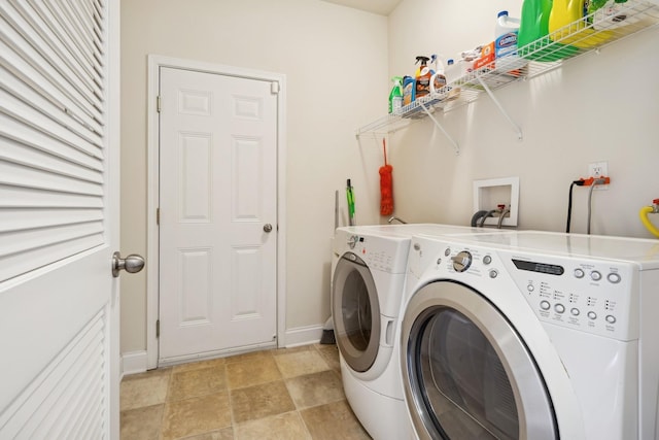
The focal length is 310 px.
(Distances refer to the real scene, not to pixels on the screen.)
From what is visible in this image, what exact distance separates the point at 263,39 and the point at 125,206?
4.93 ft

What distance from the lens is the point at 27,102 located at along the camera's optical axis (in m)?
0.44

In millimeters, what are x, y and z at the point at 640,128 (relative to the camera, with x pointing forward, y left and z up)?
(1099, -1102, 324)

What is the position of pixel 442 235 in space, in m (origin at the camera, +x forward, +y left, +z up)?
(1.20, -0.43, -0.06)

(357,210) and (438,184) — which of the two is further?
(357,210)

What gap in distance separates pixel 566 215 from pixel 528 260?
2.76 ft

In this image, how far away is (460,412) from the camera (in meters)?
0.94

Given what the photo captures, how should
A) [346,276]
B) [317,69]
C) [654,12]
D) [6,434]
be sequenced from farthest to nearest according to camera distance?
1. [317,69]
2. [346,276]
3. [654,12]
4. [6,434]

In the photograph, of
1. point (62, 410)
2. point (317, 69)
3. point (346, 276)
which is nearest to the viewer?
point (62, 410)

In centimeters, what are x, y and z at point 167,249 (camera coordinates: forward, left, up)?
(205, 107, -20)

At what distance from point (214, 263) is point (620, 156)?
2.19 m

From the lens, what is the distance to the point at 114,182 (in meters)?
0.80

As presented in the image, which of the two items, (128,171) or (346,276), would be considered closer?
(346,276)

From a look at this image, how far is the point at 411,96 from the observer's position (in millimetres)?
1941

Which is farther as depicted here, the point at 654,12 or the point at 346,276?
the point at 346,276

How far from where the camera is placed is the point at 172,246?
2059 millimetres

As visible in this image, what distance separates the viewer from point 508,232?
1.30 metres

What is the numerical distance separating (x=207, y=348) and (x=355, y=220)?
1.43m

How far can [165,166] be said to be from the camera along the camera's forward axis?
203 centimetres

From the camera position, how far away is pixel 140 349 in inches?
78.7

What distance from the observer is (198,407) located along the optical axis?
163 centimetres

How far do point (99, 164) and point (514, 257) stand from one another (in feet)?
3.25

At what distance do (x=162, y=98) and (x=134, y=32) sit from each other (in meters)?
0.43
